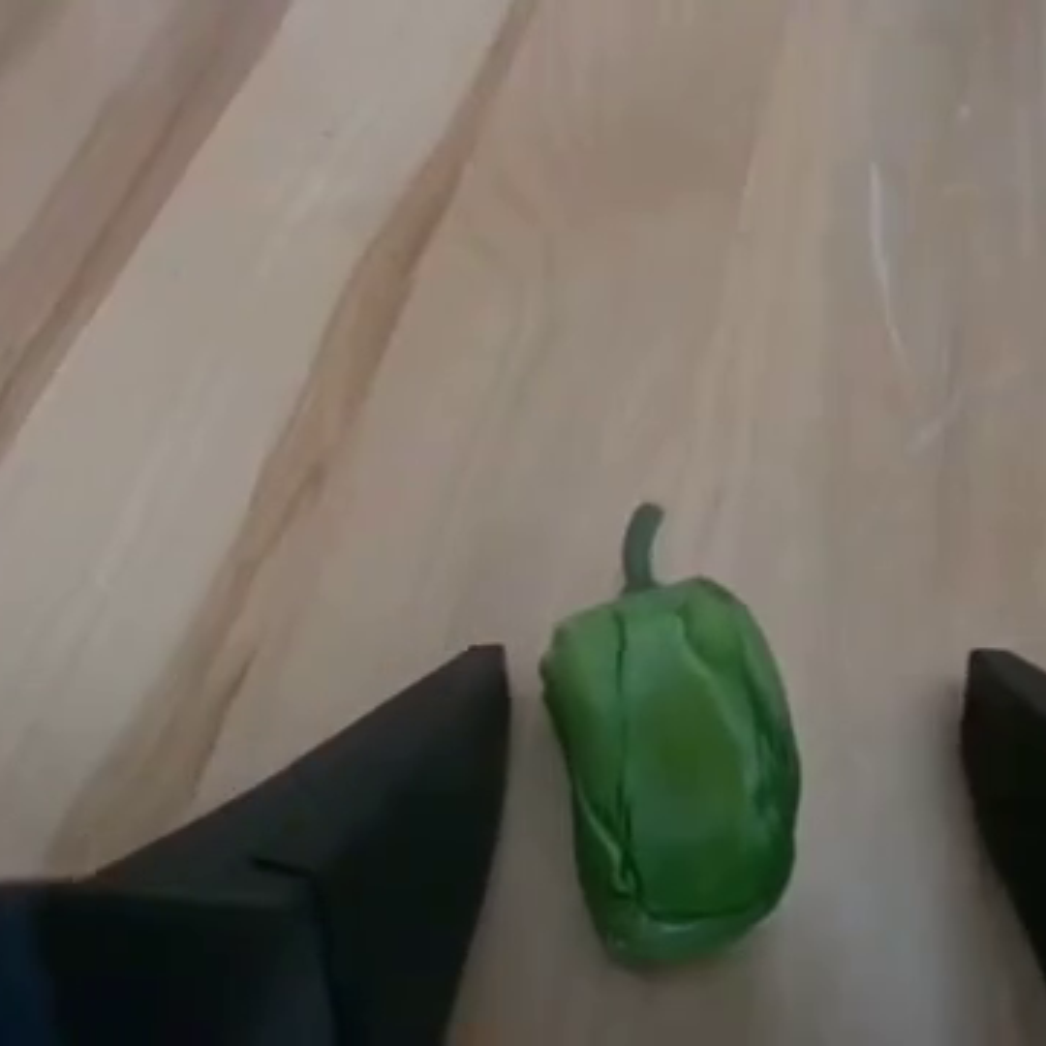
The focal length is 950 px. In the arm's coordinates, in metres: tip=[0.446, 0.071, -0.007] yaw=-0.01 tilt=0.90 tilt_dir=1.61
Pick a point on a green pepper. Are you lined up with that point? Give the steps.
Green pepper: pixel (675, 762)
Spot straight below the gripper: (750, 691)
Error right in the image ≈ -0.008 m
Error up in the image ≈ -0.014 m
Image right, in the arm's axes = (cos(yaw), sin(yaw)) = (cos(-0.01), sin(-0.01)) = (1.000, -0.010)
Image up, in the arm's axes = (-sin(yaw), cos(yaw)) = (0.010, 1.000)
Move = error right × image right + error up × image up = -0.008 × (1.000, -0.010) + (-0.014) × (0.010, 1.000) = (-0.008, -0.014) m
Goal = tip + move = (0.446, 0.071) + (-0.008, -0.014) = (0.438, 0.057) m
Distance to move = √((-0.008)² + (-0.014)²) = 0.016 m
Lined up (within 0.02 m)? 0.016 < 0.02, so yes
